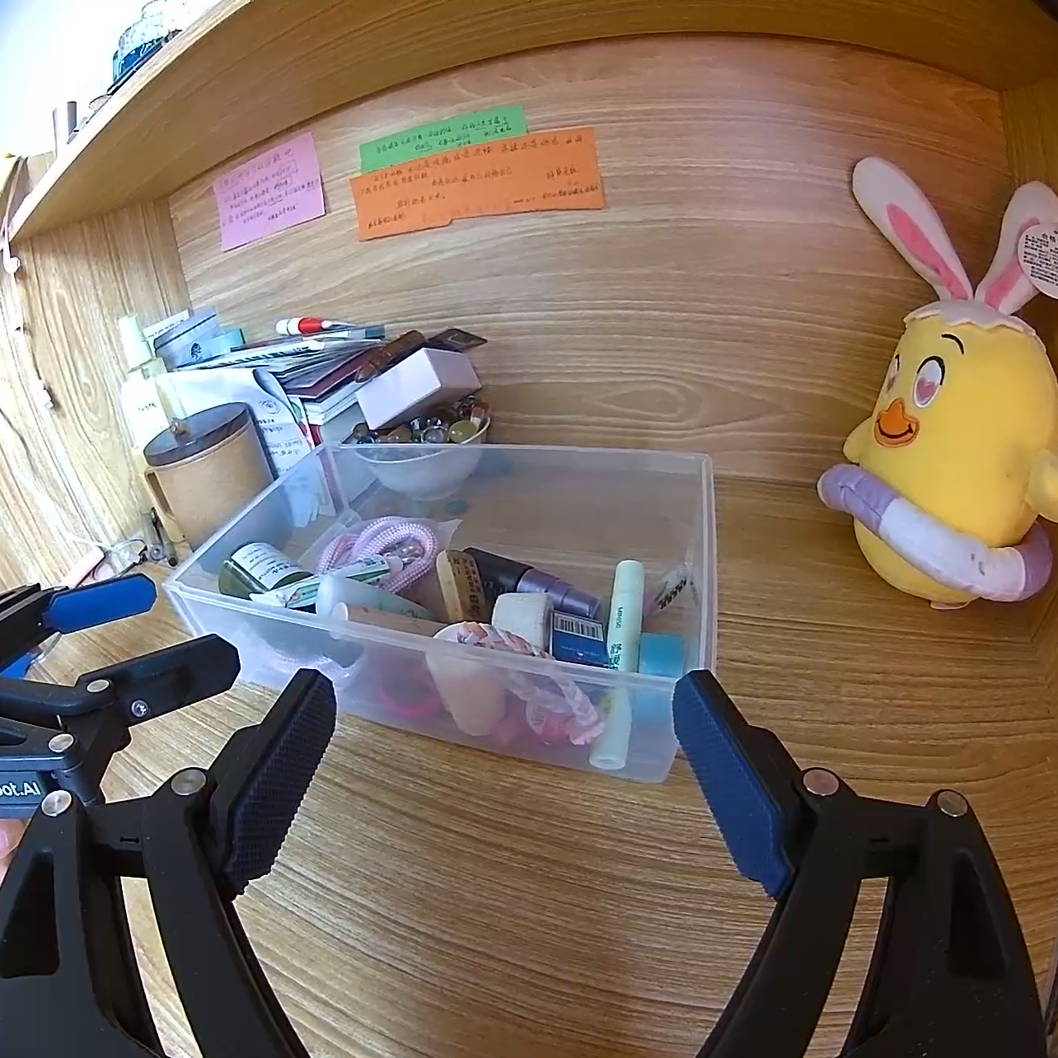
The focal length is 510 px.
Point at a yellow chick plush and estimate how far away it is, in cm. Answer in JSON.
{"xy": [938, 533], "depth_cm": 17.3}
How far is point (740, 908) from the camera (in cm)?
13.8
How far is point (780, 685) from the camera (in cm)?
21.7
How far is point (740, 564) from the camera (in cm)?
29.6
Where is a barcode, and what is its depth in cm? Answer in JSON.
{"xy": [577, 626], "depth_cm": 24.0}
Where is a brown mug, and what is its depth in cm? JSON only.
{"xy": [211, 462], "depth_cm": 31.0}
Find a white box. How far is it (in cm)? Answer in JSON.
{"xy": [430, 377], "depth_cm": 34.9}
